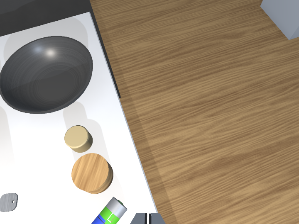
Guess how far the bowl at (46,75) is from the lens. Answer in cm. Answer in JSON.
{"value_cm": 42.5}
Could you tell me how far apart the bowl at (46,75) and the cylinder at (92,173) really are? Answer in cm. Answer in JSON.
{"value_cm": 22.5}
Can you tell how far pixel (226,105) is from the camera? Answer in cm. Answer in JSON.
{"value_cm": 111.7}
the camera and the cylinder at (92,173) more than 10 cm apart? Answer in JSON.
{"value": true}
